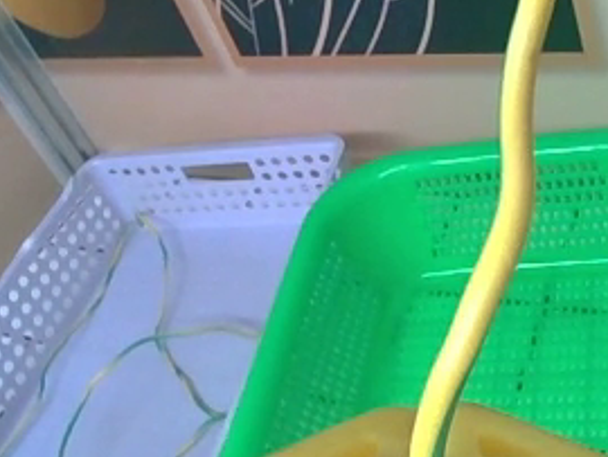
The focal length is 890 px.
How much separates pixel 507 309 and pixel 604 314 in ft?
0.221

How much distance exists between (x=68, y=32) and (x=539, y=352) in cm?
54.4

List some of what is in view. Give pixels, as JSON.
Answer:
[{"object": "thin pale cable", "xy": [174, 334]}, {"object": "upward-rising yellow cable", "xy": [521, 30]}]

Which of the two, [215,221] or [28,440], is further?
[215,221]

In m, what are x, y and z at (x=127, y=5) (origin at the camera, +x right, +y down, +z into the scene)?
(-0.156, -0.199, 0.796)

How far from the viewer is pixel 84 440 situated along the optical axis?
686 mm

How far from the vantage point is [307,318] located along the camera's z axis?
0.573m

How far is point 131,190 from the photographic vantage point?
0.808m

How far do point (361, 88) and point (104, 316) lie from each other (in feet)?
0.935

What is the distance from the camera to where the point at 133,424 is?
678 mm

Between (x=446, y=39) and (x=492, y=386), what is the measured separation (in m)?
0.256

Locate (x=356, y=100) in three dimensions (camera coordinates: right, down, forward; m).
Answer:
(0.046, -0.110, 0.752)

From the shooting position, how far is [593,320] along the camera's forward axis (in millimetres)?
582

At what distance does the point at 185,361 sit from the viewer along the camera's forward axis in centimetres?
70.2

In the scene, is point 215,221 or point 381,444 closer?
point 381,444

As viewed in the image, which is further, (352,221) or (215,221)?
(215,221)

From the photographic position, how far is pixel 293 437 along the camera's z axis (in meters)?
0.533

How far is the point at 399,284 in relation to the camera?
0.652 metres
